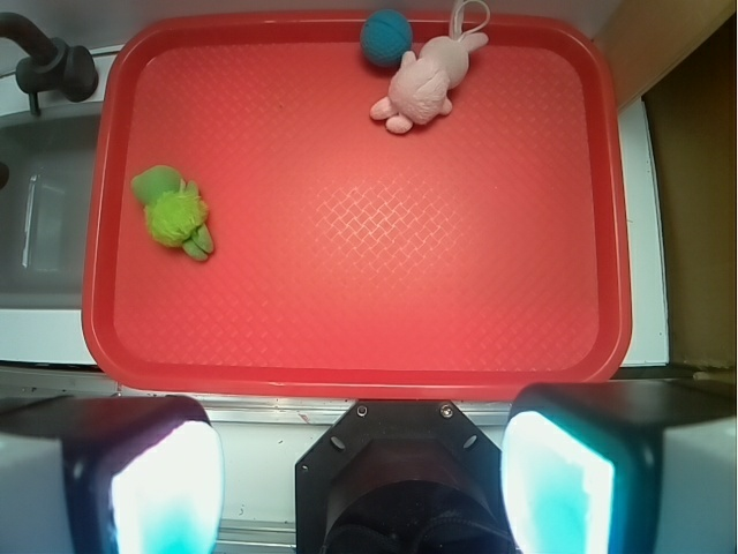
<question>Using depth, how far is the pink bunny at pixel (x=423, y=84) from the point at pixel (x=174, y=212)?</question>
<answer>Approximately 213 mm.</answer>
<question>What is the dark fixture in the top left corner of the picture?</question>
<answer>A faucet</answer>
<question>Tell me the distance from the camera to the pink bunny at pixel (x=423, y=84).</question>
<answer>Approximately 285 mm.</answer>
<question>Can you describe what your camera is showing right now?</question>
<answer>I'm looking down at a red tray with a green fuzzy toy on its left side, and a blue ball and a pale pink plush toy near its top edge. Part of a sink with a dark faucet is visible to the left of the tray. My two gripper fingers are at the bottom of the view, with bright light on them.</answer>
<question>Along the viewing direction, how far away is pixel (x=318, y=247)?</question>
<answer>Approximately 306 mm.</answer>
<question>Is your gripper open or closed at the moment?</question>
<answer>My gripper is open.</answer>
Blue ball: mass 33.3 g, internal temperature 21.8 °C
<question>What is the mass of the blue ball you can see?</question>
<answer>33.3 g</answer>
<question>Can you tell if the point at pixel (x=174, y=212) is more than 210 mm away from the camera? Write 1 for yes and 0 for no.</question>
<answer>1</answer>
